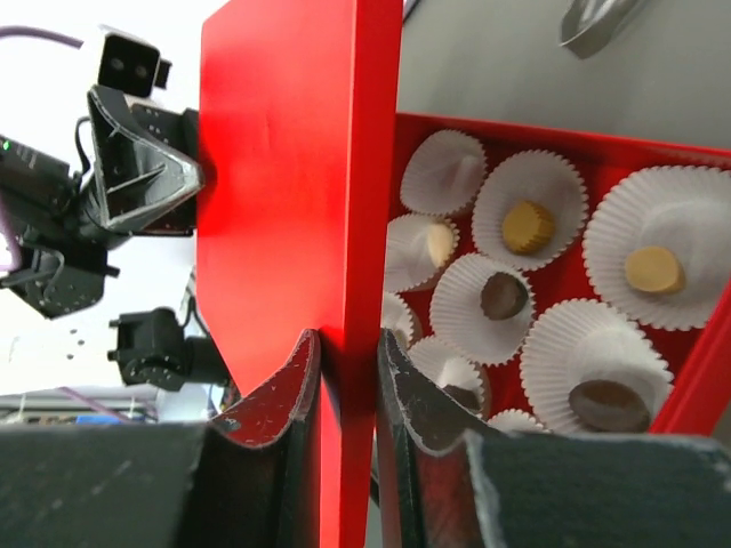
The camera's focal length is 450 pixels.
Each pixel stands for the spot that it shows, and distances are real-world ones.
* **distance between the spot at pixel (282, 419) and the spot at pixel (18, 273):** 418 mm
* **the spot at pixel (102, 409) depth estimate:** 785 mm
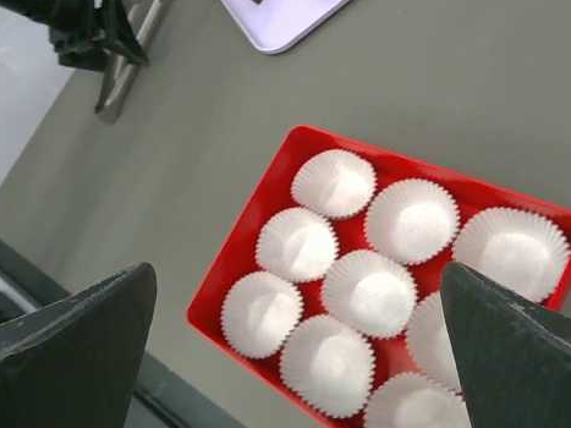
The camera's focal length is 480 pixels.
* **distance between the spot at pixel (184, 77) and the spot at pixel (176, 221):** 206 mm
* **the spot at pixel (162, 44) depth estimate:** 678 mm
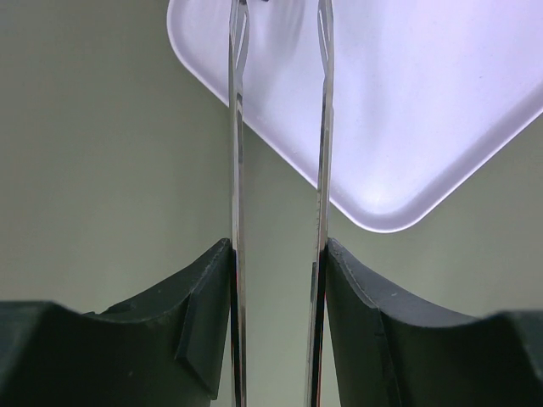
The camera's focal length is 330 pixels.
* **distance between the spot at pixel (81, 72) and the spot at pixel (109, 161):** 65 mm
* **the spot at pixel (528, 255) depth estimate:** 246 mm
